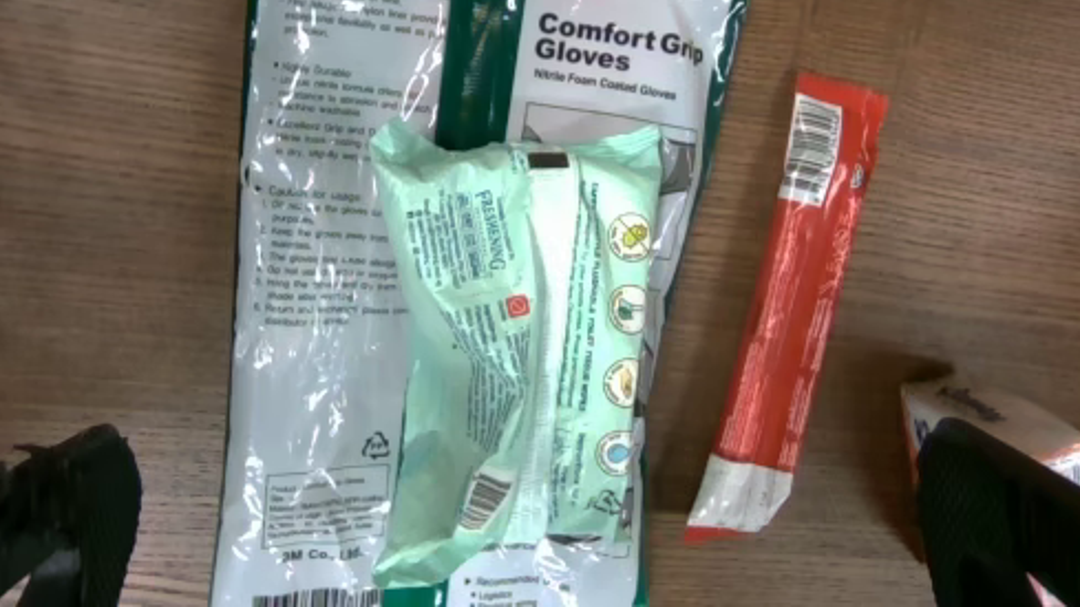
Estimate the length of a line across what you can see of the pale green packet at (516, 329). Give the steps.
True size ≈ 10.8 cm
Edges: (516, 143), (518, 541)
Size in the image = √((518 − 516)² + (541 − 143)²) = 398 px
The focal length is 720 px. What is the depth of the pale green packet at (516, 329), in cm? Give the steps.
Distance = focal length × true size ÷ size in the image = 720 × 10.8 ÷ 398 = 19.5 cm
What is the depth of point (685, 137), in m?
0.21
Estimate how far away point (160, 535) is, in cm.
8.5
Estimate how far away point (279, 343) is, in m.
0.20
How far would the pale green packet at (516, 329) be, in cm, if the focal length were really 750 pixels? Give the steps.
Distance = focal length × true size ÷ size in the image = 750 × 10.8 ÷ 398 = 20.4 cm
